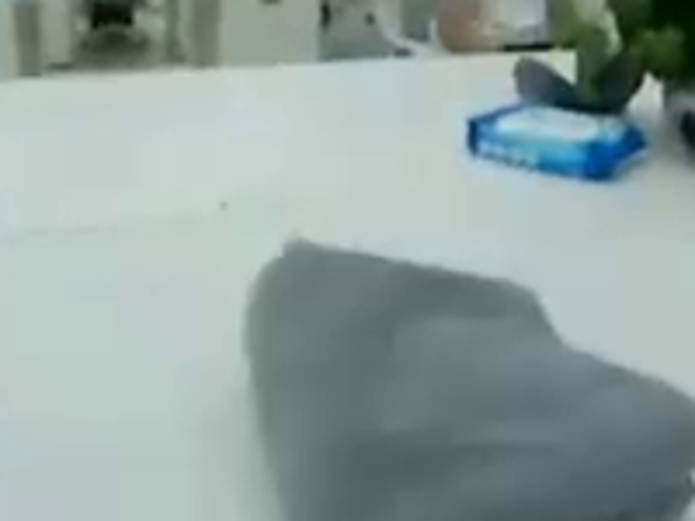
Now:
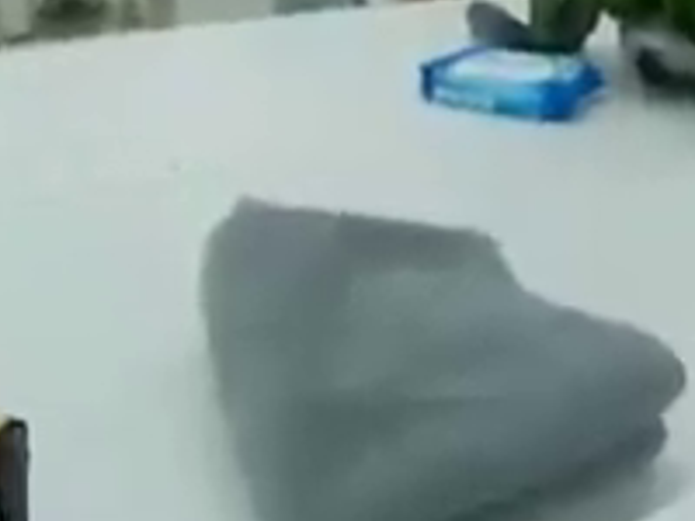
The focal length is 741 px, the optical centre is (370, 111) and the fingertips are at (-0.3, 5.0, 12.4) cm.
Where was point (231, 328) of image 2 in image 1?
[274, 367]
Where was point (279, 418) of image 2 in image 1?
[321, 456]
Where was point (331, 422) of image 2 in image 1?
[373, 461]
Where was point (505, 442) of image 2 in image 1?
[542, 489]
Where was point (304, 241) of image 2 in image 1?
[350, 284]
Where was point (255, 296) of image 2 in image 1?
[300, 337]
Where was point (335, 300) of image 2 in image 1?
[380, 344]
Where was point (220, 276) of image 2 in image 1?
[266, 315]
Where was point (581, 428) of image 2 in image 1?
[617, 479]
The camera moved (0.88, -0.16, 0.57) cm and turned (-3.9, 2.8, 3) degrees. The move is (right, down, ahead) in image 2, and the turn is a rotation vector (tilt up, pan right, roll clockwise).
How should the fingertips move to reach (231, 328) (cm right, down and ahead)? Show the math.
Match in image 1: (274, 367)
Lens distortion: too large to triangulate
Depth: about 29.2 cm
Right of the camera: about -5.7 cm
Down from the camera: about 8.9 cm
Offset = (right, down, depth) - fingertips = (-5.7, 8.9, 29.2) - (-0.3, 5.0, 12.4) = (-5.4, 3.9, 16.8) cm
Between the fingers? no
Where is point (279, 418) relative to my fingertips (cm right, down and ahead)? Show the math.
Match in image 1: (321, 456)
Lens distortion: too large to triangulate
Depth: about 24.4 cm
Right of the camera: about -3.2 cm
Down from the camera: about 10.8 cm
Offset = (right, down, depth) - fingertips = (-3.2, 10.8, 24.4) - (-0.3, 5.0, 12.4) = (-2.9, 5.8, 12.0) cm
Between the fingers? no
